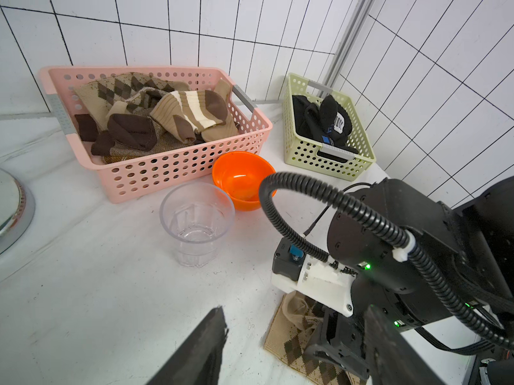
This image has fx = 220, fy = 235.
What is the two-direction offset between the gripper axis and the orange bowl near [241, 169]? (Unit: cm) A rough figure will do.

left by 8 / down by 6

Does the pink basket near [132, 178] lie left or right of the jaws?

left

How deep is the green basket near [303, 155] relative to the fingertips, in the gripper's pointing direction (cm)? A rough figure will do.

41

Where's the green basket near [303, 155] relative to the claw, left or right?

right

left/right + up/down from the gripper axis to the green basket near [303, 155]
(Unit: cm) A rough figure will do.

right by 4 / down by 6

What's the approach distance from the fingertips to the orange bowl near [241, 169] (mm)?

317

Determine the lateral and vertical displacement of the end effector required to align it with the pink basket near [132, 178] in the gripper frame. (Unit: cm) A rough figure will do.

left by 22 / down by 3

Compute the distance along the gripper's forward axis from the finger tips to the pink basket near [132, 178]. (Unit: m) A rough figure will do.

0.21

